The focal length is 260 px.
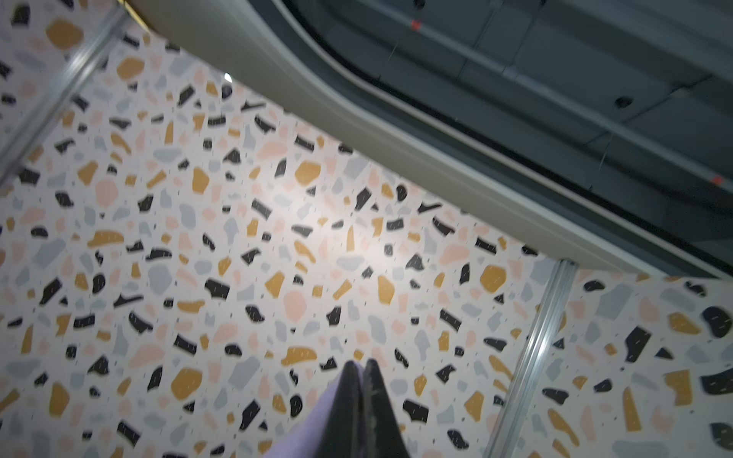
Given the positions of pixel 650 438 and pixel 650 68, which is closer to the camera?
pixel 650 438

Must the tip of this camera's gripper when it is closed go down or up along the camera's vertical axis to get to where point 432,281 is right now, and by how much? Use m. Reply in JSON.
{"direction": "down", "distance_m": 0.066}

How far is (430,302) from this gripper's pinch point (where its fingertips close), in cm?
52.4

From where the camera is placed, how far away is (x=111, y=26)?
24.30 inches

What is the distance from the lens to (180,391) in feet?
1.758

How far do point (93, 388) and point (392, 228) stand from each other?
70.4 cm

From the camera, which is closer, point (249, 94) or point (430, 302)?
point (430, 302)

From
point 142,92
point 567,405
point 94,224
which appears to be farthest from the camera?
point 142,92

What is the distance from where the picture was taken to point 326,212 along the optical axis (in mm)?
610

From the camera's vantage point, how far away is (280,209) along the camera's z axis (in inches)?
23.87

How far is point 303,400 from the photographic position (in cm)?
54.1

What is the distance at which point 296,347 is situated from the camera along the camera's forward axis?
1.831 feet

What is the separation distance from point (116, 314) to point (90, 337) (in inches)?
2.53

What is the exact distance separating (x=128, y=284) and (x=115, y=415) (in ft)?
0.807

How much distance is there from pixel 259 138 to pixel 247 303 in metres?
0.366

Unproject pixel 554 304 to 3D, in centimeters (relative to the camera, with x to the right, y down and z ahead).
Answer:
(41.8, 15.7, 55.4)

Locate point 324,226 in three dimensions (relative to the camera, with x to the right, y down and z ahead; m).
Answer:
(-0.085, 0.000, 0.605)

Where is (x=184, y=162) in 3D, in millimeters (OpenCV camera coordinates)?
(-418, -142, 609)

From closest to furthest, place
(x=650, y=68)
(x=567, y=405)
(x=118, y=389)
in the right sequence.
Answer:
1. (x=567, y=405)
2. (x=118, y=389)
3. (x=650, y=68)

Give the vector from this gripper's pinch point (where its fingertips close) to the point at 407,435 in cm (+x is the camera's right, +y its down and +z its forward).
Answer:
(9.9, 35.7, 44.0)

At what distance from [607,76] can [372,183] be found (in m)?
2.355

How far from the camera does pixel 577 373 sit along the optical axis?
468 mm

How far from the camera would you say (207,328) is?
557 millimetres

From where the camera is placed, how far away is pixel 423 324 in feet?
1.881

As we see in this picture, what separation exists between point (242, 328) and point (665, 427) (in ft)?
2.298

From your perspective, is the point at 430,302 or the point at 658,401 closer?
the point at 658,401

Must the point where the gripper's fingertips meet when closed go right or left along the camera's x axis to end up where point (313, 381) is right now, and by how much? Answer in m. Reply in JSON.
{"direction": "left", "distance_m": 0.099}
